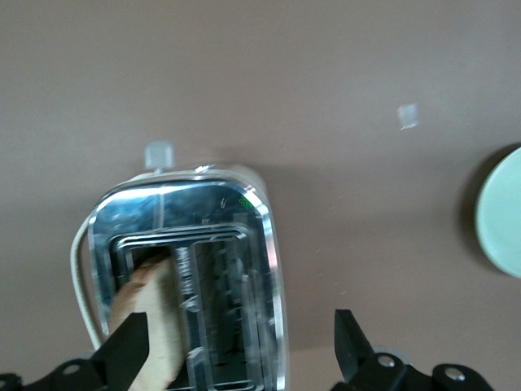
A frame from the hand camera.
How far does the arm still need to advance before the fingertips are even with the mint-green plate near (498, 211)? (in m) Approx. 0.280 m.
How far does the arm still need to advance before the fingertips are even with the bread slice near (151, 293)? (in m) Approx. 0.085 m.
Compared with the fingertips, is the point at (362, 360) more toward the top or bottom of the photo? The point at (362, 360) is nearer the bottom of the photo than the fingertips.
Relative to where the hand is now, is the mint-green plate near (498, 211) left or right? Right, as far as I can tell.
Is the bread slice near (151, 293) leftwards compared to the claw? Yes
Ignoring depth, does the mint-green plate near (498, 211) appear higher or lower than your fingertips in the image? The mint-green plate near (498, 211) is higher in the image.
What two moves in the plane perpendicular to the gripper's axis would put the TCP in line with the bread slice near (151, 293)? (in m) The gripper should go 0.079 m to the left and 0.021 m down.
